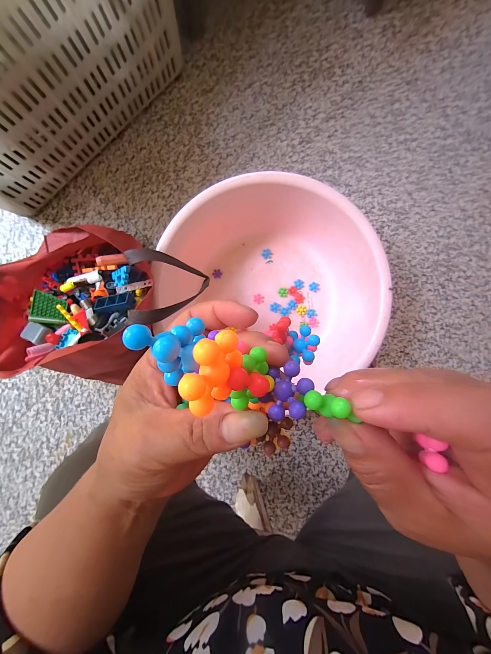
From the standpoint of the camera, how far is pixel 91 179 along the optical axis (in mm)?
692

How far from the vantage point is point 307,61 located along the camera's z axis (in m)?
0.682

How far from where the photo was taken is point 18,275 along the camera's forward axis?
1.582 ft

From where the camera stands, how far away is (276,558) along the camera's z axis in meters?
0.326

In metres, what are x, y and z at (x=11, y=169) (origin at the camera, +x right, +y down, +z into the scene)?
(-0.514, -0.346, 0.540)

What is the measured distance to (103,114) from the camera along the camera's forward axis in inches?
23.55

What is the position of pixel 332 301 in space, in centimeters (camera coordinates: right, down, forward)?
(22.9, -6.7, 64.6)

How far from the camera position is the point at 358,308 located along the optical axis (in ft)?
1.916

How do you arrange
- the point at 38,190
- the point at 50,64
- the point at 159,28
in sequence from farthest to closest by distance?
the point at 38,190 > the point at 159,28 > the point at 50,64

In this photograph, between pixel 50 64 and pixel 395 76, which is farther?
pixel 395 76

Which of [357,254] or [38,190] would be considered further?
[38,190]

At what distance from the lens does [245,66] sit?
2.246 ft

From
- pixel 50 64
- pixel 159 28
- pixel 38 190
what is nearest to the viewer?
pixel 50 64

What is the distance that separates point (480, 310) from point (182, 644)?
89.2cm

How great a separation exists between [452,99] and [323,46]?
1.269ft

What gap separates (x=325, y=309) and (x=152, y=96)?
733 mm

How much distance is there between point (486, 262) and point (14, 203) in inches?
49.30

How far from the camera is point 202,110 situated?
2.244ft

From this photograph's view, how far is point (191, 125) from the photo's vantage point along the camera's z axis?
2.248 feet

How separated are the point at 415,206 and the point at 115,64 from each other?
79.4 cm

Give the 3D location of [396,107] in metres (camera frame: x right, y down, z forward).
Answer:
(0.417, -0.607, 0.680)

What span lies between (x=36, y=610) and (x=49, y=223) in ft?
2.749
